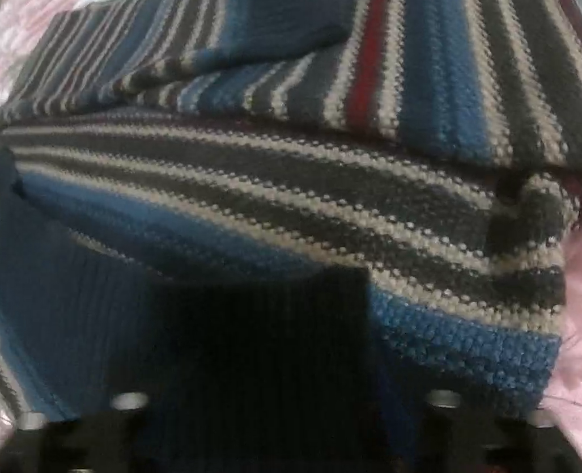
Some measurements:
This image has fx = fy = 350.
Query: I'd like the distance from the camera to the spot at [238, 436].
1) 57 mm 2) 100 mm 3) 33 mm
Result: 2
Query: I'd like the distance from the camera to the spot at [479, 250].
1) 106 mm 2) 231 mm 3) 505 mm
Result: 1
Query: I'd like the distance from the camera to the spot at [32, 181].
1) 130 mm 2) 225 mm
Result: 2
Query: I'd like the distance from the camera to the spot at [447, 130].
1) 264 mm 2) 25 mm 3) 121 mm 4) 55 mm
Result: 3
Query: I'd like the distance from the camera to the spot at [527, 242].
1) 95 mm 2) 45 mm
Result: 1
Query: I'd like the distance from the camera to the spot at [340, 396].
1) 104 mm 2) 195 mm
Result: 1
